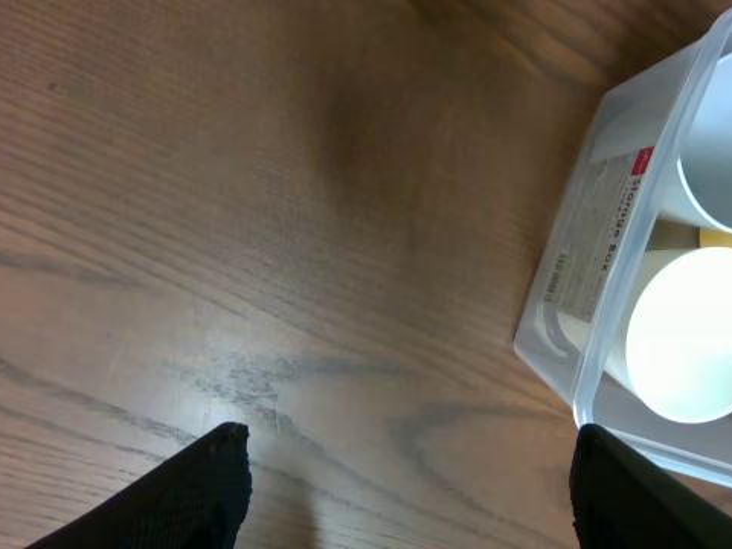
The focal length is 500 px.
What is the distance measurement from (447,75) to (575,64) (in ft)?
0.246

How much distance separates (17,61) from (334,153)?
0.152 m

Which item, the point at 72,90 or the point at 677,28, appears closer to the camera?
the point at 72,90

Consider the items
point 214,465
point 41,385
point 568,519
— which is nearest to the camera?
point 214,465

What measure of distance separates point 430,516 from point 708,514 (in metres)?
0.260

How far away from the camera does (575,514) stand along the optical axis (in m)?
0.090

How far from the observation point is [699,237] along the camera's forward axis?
0.239 m

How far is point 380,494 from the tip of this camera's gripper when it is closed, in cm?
21.4

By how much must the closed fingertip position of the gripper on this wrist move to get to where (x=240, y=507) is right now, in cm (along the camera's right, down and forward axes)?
(-3.0, 1.0, 0.1)

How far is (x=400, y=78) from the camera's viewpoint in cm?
26.1

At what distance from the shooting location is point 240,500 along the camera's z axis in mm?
95

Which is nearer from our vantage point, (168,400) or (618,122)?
(618,122)

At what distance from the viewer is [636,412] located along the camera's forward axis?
8.77 inches

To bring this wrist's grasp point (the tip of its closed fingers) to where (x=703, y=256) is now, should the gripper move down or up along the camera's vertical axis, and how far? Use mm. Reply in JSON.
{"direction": "up", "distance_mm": 42}

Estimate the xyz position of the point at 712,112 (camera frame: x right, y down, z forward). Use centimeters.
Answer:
(17.5, -8.2, 23.6)

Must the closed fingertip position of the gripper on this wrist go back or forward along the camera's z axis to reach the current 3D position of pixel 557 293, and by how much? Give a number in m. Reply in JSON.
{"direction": "forward", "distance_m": 0.150}

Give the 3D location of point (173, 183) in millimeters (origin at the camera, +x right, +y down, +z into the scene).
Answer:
(-96, -45, 255)

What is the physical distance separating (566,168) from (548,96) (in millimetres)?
41

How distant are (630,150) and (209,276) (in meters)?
0.212

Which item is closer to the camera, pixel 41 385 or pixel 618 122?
pixel 618 122

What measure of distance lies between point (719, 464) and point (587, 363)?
83mm

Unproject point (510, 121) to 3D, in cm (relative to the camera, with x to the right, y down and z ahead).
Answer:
(8.0, -8.5, 26.9)

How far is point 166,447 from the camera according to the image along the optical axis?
27.0cm

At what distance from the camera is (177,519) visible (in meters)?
0.071

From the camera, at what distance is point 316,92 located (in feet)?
0.845

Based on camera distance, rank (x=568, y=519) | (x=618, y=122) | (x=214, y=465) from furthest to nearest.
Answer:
(x=568, y=519), (x=618, y=122), (x=214, y=465)

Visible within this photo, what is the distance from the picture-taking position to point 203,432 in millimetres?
271
